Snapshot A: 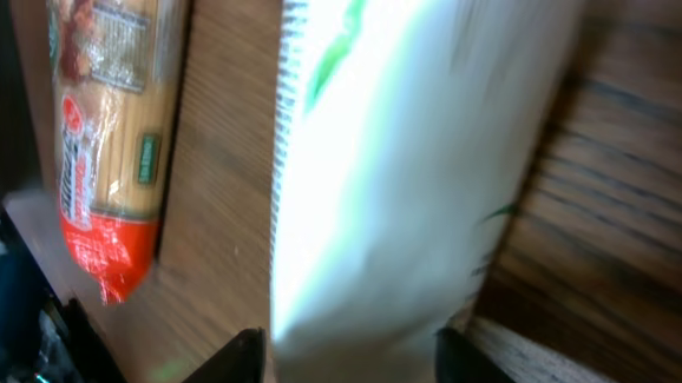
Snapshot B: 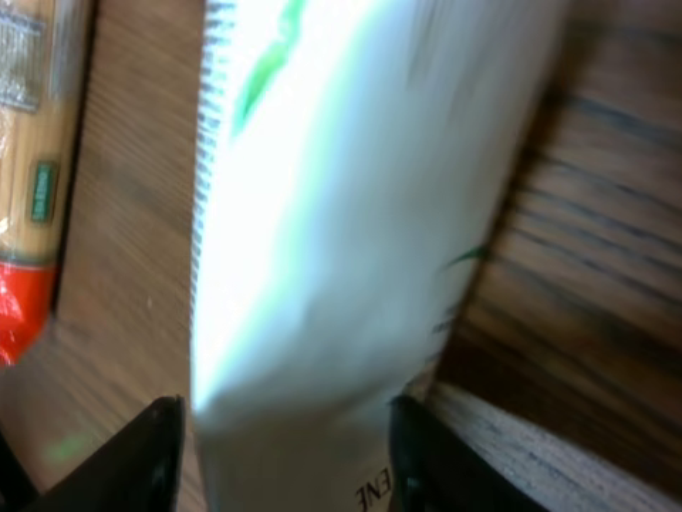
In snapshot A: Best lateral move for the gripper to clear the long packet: right.
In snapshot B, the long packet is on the left.
